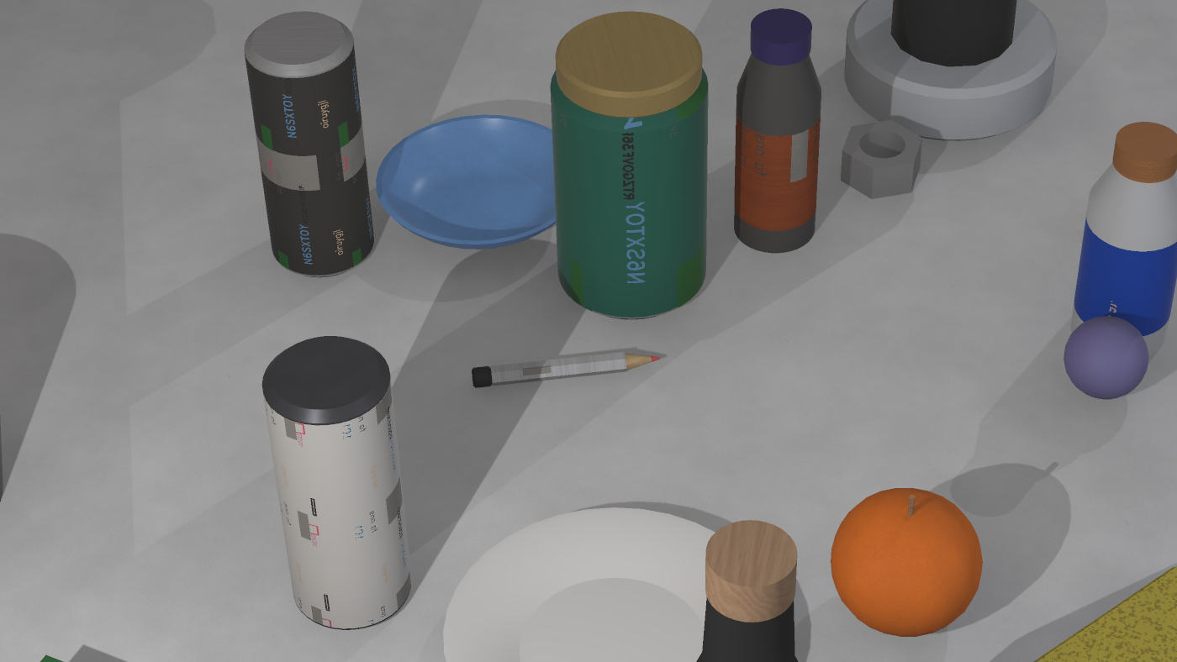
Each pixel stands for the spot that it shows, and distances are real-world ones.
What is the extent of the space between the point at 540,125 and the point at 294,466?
1.178 feet

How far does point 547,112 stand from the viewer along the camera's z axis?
138.3cm

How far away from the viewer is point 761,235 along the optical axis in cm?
128.2

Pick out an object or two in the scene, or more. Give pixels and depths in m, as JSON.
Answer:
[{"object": "nut", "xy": [881, 159], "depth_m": 1.311}, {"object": "pencil", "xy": [557, 369], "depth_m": 1.214}]

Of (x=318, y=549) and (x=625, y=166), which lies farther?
(x=625, y=166)

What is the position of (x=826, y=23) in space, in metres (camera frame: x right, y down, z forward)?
(0.138, -0.178, 1.440)

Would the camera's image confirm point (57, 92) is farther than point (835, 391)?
Yes

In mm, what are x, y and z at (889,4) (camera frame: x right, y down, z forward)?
(168, -182, 1392)

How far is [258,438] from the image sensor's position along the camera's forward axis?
119.3 cm

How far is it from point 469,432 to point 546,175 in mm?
191

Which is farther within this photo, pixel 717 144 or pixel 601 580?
pixel 717 144

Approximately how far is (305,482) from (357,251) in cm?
26.0

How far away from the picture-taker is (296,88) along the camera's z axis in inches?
47.10

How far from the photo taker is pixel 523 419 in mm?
1199

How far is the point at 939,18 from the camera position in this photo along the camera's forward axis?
1.329m

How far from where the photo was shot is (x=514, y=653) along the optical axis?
1.082 m

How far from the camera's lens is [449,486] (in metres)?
1.166

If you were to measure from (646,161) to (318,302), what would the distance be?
7.82 inches
